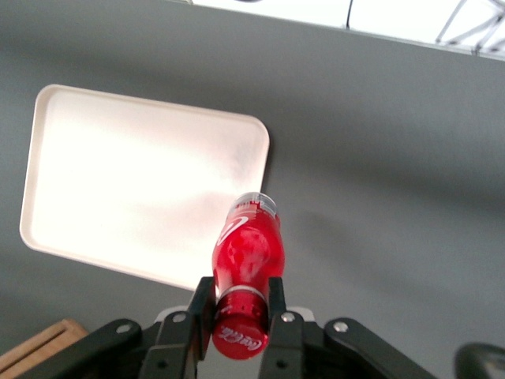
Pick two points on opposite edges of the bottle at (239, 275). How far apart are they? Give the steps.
Actual span: about 4.1 cm
Opposite edges: (214, 275), (280, 275)
Span in the image = 280 - 214 = 66 px
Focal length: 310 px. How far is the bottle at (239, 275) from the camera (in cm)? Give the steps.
Distance from the camera = focal length * actual span / span in the image = 310 * 4.1 / 66 = 19.3 cm
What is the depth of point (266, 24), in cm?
43.3
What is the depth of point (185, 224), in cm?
46.3
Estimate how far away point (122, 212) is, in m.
0.477
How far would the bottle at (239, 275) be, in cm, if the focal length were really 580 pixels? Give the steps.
Distance from the camera = focal length * actual span / span in the image = 580 * 4.1 / 66 = 36.0 cm
